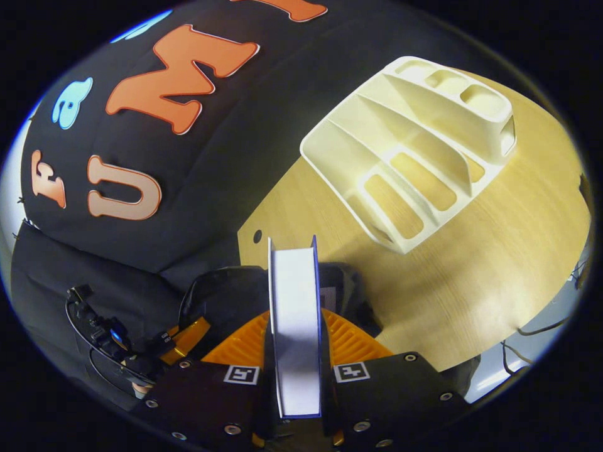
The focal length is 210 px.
Can you tell how far the book at pixel <295, 326> is from the camera (cm)?

11.2 cm

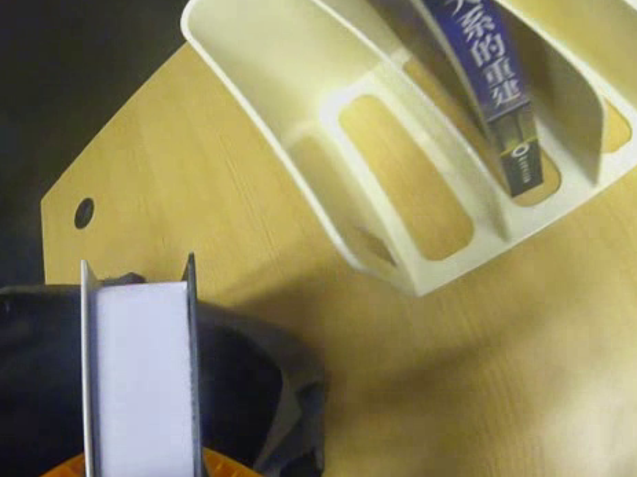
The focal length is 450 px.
Can you tell how far the book at pixel <141, 436> is from the camera (cm)?

10.5 cm

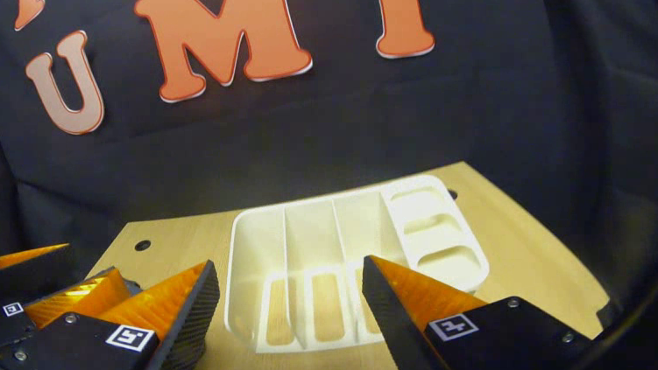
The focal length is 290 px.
Can you tell how far the white bookshelf at pixel <320, 240> is from the camera (cm)?

50.5 cm

